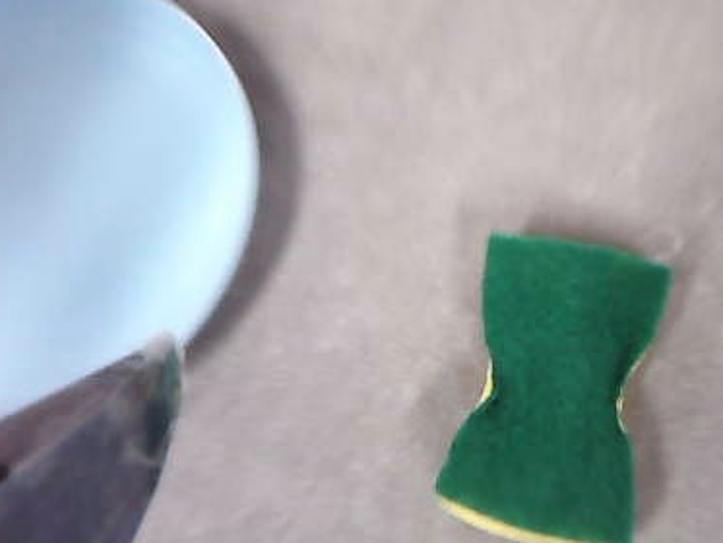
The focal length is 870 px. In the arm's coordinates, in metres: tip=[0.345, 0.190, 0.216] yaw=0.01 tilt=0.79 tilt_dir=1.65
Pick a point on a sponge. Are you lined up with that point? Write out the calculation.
Sponge: pixel (539, 460)
Spot straight below the gripper: (515, 482)
Gap right in the image ≈ 0.007 m
Gap up in the image ≈ 0.007 m
Image right, in the arm's axes = (cos(yaw), sin(yaw)) = (cos(0.01), sin(0.01)) = (1.000, 0.010)
Image up, in the arm's axes = (-sin(yaw), cos(yaw)) = (-0.010, 1.000)
Move = gap right · image right + gap up · image up = 0.007 · (1.000, 0.010) + 0.007 · (-0.010, 1.000) = (0.007, 0.007) m
New position = tip + move = (0.345, 0.190) + (0.007, 0.007) = (0.352, 0.197) m
Length of the move = √(0.007² + 0.007²) = 0.010 m
Lined up (within 0.02 m)? 0.010 < 0.02, so yes
